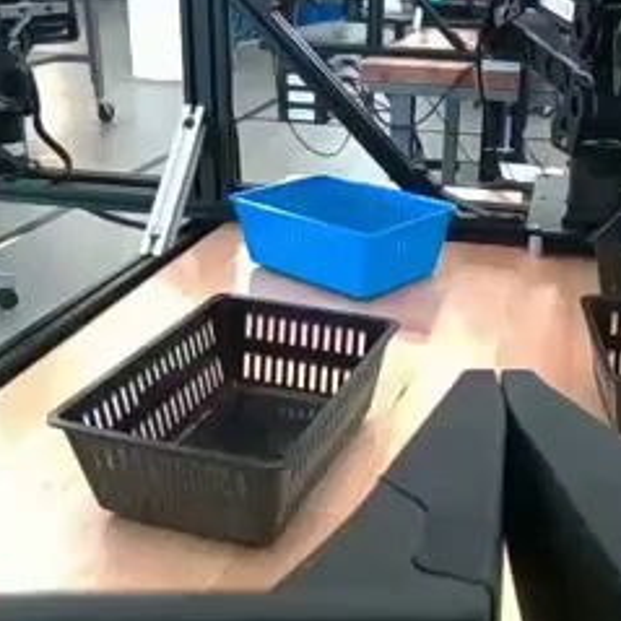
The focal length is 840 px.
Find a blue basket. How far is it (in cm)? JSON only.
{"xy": [346, 235], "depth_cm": 62.9}
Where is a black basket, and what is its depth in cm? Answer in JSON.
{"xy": [232, 367], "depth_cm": 51.0}
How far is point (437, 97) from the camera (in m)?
2.202
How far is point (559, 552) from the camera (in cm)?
7.7
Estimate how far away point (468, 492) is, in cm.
7.1
